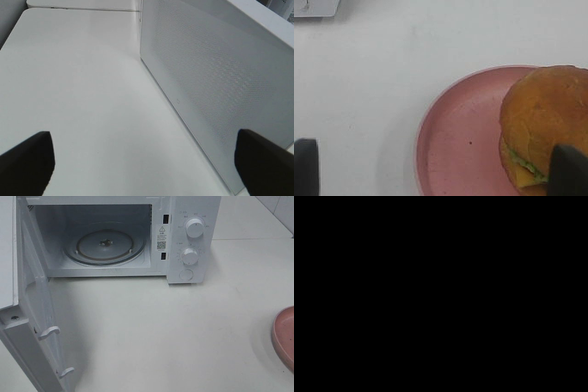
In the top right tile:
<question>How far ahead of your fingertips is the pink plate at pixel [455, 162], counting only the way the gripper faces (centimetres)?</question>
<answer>about 22 cm</answer>
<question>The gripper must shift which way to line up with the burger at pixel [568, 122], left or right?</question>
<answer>right</answer>
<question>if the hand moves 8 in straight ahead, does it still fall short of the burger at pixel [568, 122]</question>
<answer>no</answer>
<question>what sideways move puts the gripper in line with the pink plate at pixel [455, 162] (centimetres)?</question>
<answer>right by 2 cm</answer>
